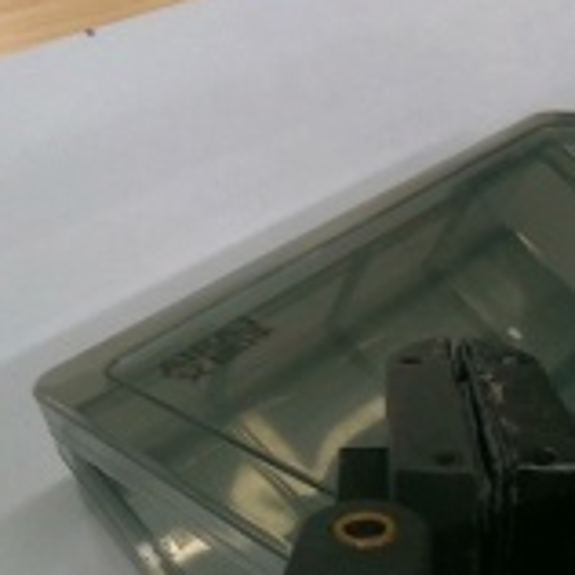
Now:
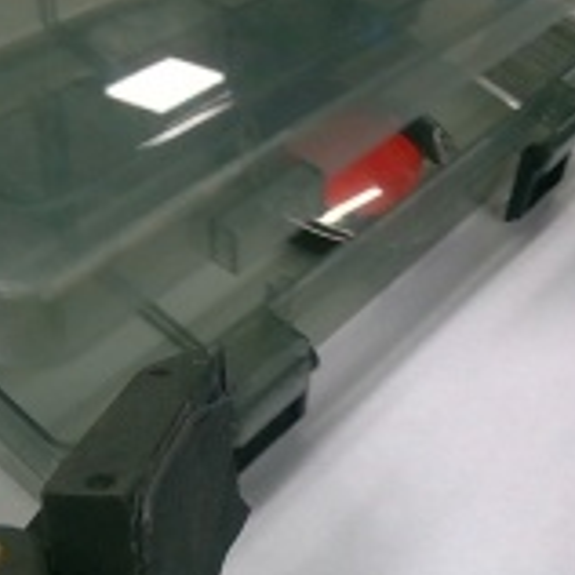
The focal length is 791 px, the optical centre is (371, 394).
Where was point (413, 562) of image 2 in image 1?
out of view
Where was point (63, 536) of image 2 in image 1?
on the gripper
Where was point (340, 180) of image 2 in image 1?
out of view
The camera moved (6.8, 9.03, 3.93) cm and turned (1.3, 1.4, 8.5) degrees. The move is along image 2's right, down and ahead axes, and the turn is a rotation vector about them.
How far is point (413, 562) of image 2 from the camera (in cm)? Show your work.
Same point in image 1: out of view, so can't triangulate
Depth by eye ≈ 16.5 cm
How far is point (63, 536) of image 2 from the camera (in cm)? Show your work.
Same point in image 1: it moves with the camera, so can't triangulate
Depth by eye ≈ 7.1 cm
